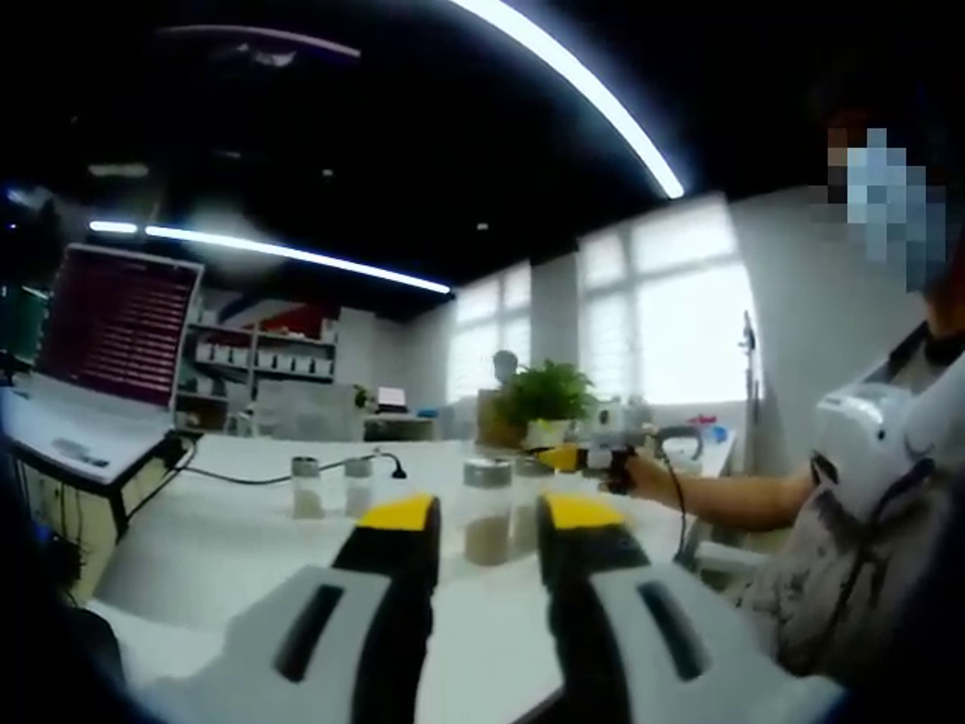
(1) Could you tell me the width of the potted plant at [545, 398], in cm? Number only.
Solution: 31.6
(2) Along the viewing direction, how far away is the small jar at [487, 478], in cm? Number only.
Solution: 32.5
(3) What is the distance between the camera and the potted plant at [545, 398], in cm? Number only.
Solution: 118.9
